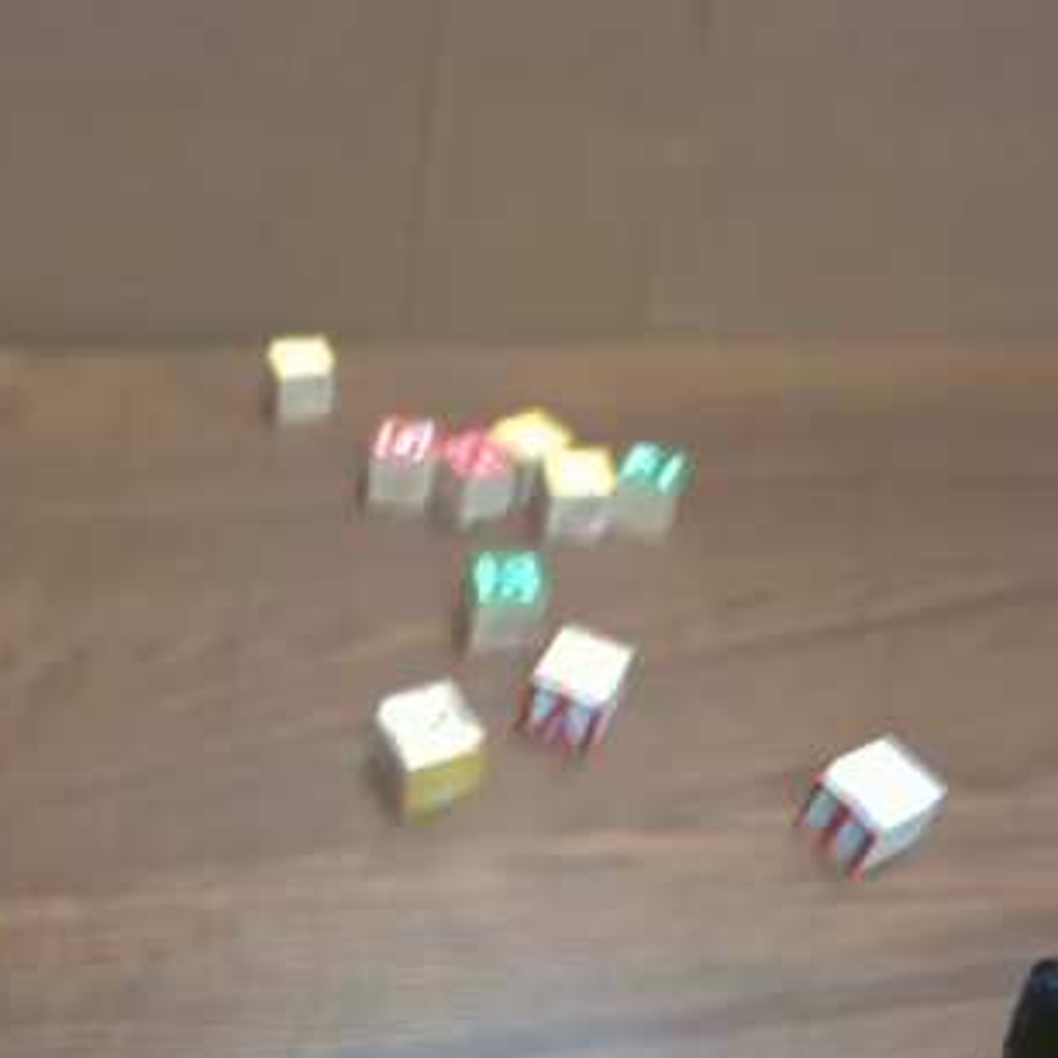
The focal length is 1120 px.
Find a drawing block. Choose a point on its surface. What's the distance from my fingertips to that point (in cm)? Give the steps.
Where the fingertips would meet: at (391, 1018), depth ≈ 9.5 cm
Drawing block: at (873, 794), depth ≈ 40.1 cm
Forward = object depth - fingertip depth = 40.1 - 9.5 = 30.6 cm
Right of the fingertips ≈ 17.0 cm
Down from the fingertips ≈ 2.8 cm
Distance = sqrt(forward^2 + right^2 + down^2) = sqrt(30.6^2 + 17.0^2 + 2.8^2) = 35.1 cm
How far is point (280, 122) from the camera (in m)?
0.58
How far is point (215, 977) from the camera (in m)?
0.36
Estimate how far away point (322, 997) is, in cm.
35.8
